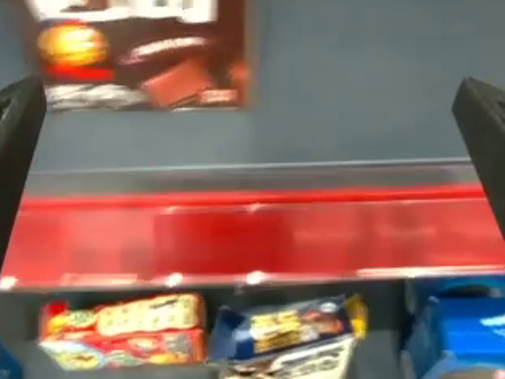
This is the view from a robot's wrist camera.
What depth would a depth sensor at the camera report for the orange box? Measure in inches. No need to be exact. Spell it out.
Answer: Nineteen inches.
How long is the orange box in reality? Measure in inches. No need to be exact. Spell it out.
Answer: Six inches.
